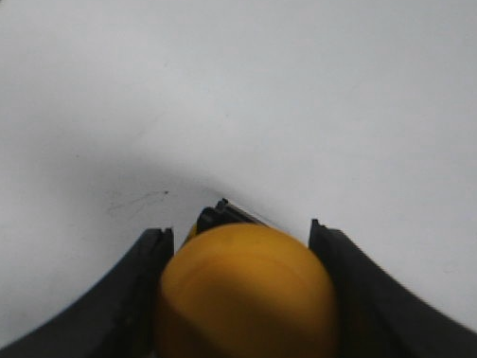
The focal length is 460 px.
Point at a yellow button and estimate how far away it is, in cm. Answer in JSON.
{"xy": [248, 312], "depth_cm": 9.6}
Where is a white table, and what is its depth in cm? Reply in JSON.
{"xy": [267, 90], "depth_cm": 20.0}
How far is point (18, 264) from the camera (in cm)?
17.8
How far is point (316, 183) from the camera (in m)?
0.204
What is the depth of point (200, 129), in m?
0.193
